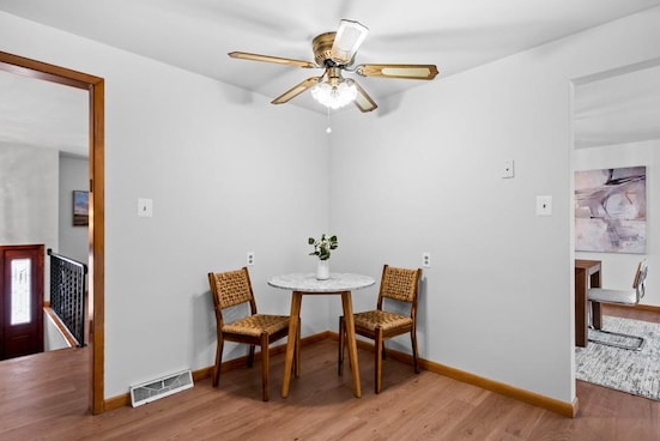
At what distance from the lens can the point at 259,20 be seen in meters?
2.07

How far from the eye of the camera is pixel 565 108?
7.22 feet

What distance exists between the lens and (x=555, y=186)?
2248 millimetres

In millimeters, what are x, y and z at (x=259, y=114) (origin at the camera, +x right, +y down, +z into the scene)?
(-617, -939, 3279)

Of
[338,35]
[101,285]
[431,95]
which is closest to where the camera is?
[338,35]

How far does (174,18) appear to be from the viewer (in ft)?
6.87

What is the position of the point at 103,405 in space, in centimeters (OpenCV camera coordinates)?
(-141, 116, 242)

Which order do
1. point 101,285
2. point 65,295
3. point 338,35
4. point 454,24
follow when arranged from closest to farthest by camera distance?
point 338,35
point 454,24
point 101,285
point 65,295

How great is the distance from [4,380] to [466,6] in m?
3.99

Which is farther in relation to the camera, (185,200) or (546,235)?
(185,200)

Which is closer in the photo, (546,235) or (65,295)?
(546,235)

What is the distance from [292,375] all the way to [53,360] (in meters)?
2.10

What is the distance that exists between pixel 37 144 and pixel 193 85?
3.85m

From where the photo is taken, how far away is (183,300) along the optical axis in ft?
9.21

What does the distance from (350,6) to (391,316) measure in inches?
83.7

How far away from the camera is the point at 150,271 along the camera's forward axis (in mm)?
2637

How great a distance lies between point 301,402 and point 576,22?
2.88 metres

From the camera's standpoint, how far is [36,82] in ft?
10.2

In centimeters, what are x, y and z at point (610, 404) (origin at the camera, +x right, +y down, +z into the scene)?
(184, 120, 233)

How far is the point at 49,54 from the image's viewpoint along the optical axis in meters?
2.24

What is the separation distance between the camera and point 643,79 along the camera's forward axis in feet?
9.13

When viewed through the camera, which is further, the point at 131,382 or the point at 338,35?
the point at 131,382

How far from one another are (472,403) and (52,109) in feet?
14.9
